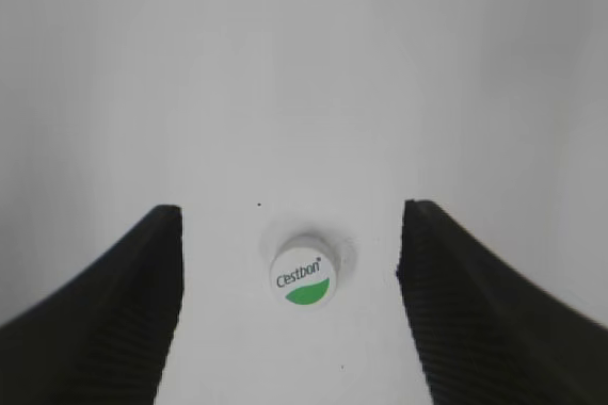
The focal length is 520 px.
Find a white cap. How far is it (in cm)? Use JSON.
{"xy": [303, 273], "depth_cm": 23.5}
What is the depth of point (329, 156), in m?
0.23
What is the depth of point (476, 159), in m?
0.22
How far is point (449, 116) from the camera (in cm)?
21.8
